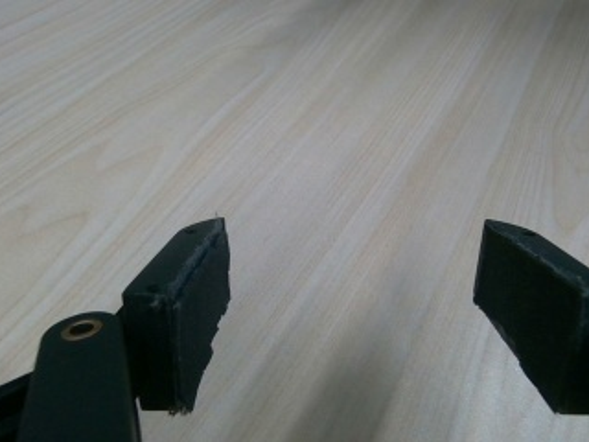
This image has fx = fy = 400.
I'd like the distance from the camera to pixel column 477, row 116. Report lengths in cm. Approximately 19.4cm.
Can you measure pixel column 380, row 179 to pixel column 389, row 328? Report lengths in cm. I'd say 6.6cm.
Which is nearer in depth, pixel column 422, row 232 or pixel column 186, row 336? Pixel column 186, row 336.
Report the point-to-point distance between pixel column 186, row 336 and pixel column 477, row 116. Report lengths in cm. Best guess: 17.9cm.
